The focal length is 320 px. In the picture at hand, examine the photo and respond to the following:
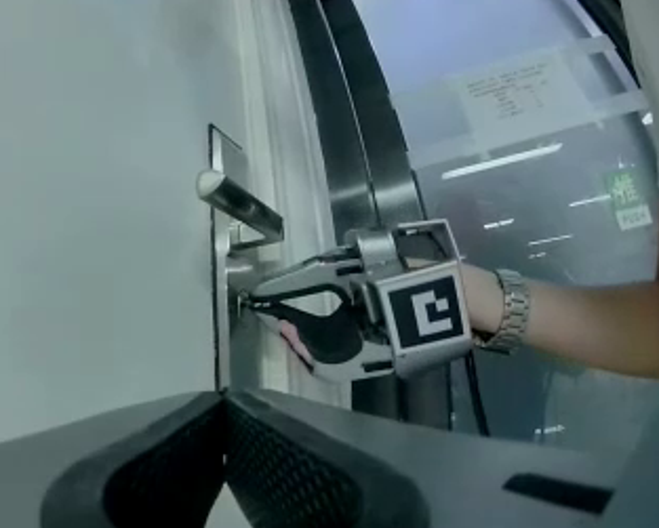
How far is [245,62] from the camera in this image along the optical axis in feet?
1.40

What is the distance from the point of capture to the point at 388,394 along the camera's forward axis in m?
0.61

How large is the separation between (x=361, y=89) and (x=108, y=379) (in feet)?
3.03

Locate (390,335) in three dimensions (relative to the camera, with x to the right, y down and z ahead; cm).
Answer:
(4.1, 4.7, 21.7)

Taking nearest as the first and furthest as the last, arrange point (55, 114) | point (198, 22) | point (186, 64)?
1. point (55, 114)
2. point (186, 64)
3. point (198, 22)

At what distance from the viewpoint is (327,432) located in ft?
0.27

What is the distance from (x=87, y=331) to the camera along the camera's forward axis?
0.15 meters

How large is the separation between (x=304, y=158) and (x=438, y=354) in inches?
13.73

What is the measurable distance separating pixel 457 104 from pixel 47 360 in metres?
0.93

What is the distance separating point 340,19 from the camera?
0.92 metres

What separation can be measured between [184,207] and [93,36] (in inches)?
6.50

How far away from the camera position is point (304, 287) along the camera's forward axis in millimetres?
279

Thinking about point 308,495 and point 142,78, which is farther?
point 142,78

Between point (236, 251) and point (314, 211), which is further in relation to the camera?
point (314, 211)

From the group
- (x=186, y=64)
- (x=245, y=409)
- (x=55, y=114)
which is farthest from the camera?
(x=186, y=64)

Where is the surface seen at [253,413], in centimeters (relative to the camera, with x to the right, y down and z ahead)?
(-2.0, 4.5, 9.0)

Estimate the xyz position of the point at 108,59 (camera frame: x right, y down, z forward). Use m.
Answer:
(-0.163, -0.165, 0.179)

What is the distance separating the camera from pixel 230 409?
96 millimetres

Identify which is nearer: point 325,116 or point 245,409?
point 245,409

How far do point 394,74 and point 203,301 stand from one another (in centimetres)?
85.8

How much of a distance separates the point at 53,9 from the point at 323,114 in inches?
30.65

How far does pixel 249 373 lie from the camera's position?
30.6 cm

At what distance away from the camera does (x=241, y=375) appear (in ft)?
0.96
